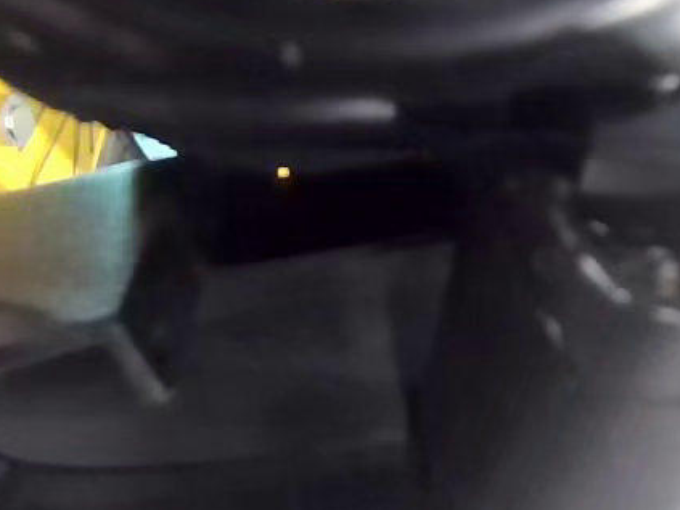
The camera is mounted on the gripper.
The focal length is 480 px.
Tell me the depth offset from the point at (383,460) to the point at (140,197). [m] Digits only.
-0.025

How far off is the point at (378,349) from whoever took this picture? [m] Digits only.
0.092

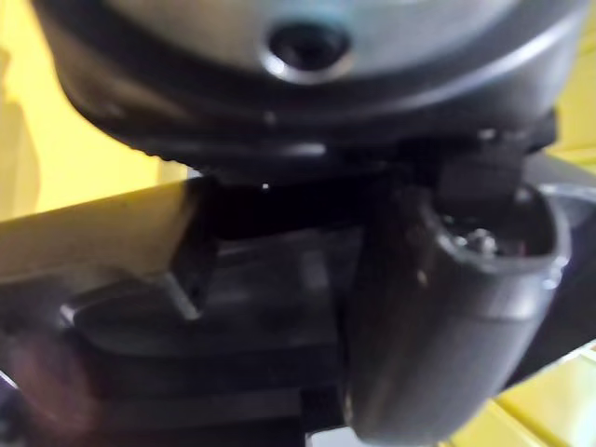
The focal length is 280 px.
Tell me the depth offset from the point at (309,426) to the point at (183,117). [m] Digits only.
-0.062

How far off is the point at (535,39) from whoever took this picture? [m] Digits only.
0.036

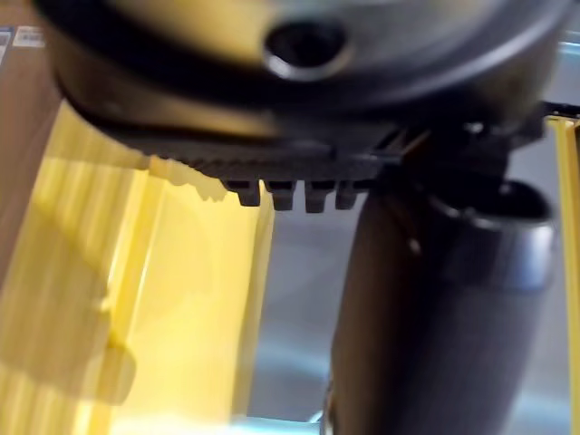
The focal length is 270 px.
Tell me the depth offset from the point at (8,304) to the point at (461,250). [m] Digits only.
-0.069

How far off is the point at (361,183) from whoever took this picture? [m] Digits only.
0.088

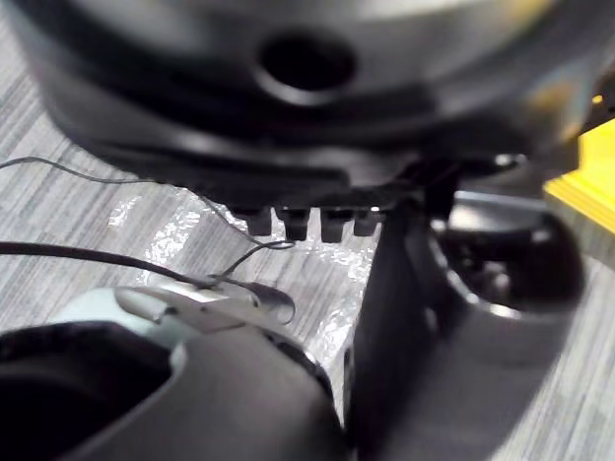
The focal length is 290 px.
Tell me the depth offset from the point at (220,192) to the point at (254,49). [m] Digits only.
-0.028

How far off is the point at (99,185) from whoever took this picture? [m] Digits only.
0.636

